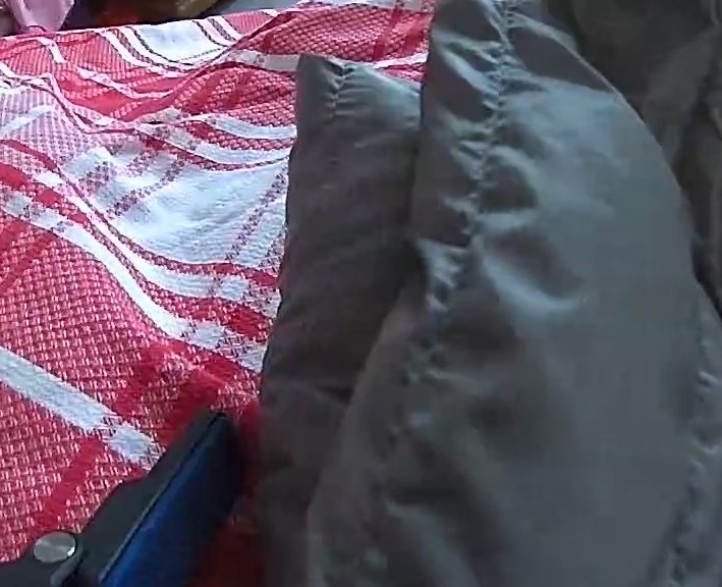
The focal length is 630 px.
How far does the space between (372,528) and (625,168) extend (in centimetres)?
6.1

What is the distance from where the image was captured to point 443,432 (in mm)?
70

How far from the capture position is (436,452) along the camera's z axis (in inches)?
2.75

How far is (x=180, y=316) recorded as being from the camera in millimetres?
133

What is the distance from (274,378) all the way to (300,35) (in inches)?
5.96

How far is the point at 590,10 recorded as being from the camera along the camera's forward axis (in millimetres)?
102

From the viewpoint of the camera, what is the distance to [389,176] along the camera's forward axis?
0.098m

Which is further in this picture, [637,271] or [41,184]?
[41,184]

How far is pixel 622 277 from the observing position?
78 millimetres

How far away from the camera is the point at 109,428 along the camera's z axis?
109mm

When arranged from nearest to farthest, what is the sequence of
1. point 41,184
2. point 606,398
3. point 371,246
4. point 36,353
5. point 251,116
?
1. point 606,398
2. point 371,246
3. point 36,353
4. point 41,184
5. point 251,116

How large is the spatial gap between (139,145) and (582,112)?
0.447ft

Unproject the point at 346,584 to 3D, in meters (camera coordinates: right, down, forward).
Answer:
(-0.003, 0.035, 0.070)

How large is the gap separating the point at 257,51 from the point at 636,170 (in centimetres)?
16.2

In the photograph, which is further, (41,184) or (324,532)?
(41,184)

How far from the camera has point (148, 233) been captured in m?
0.151

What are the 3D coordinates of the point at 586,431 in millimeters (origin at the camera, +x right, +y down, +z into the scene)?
(26, 16, 69)

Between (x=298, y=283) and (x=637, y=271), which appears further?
(x=298, y=283)

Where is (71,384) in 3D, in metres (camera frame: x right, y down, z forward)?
(-0.057, 0.018, 0.113)

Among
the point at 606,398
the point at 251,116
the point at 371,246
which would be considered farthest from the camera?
the point at 251,116

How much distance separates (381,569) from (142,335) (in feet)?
0.250

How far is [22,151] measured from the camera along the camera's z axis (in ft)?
0.532
